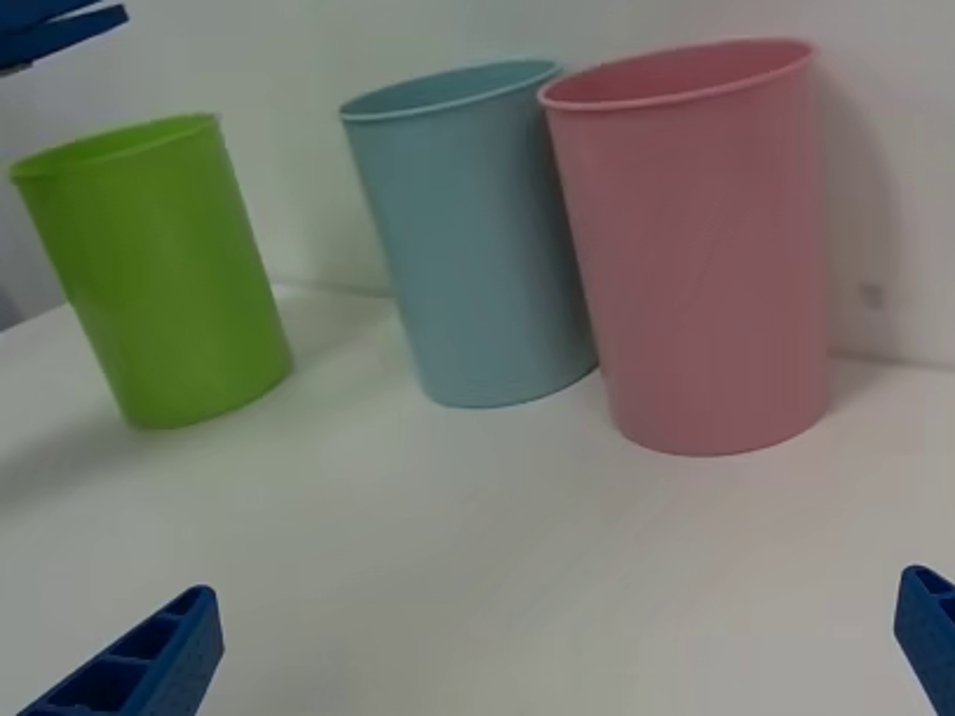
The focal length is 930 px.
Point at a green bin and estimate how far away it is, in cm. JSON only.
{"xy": [160, 268], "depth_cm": 67.5}
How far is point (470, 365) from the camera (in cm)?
64.7
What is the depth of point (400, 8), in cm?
70.7
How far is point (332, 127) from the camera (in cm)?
84.1
